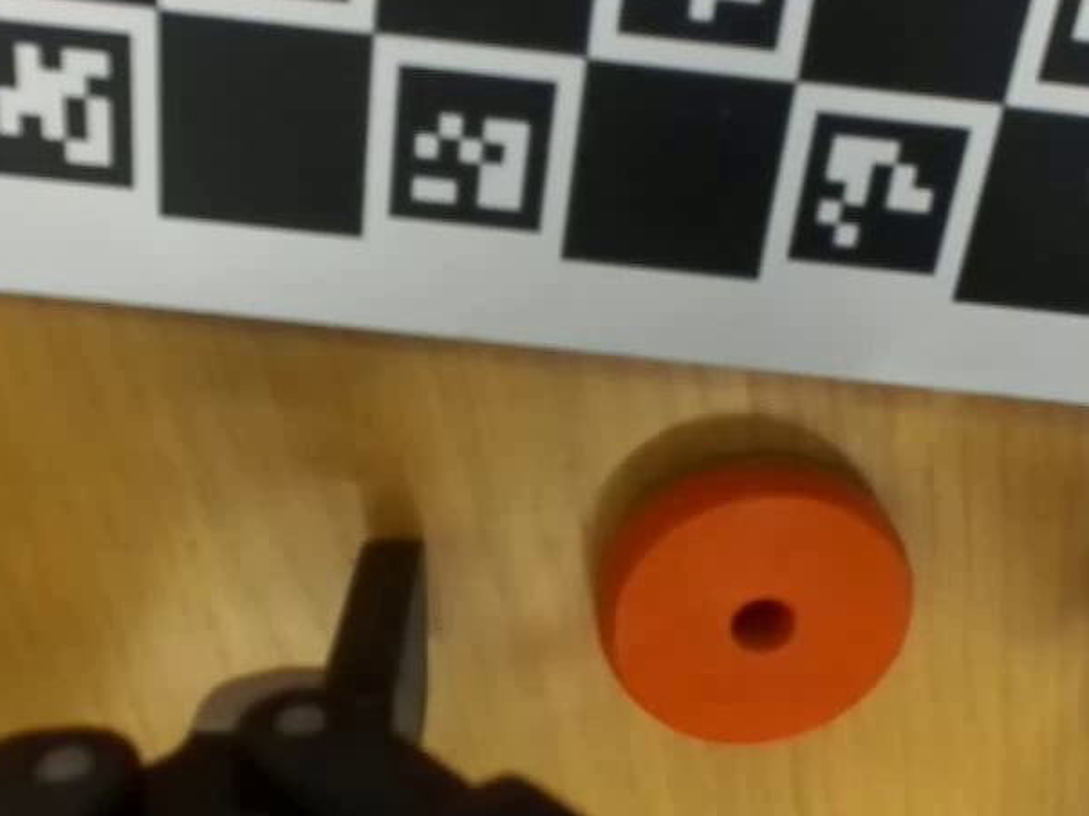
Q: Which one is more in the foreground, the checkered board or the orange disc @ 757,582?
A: checkered board
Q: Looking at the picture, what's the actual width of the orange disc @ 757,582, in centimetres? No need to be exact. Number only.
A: 4
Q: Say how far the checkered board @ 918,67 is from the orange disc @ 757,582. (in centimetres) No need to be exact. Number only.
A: 6
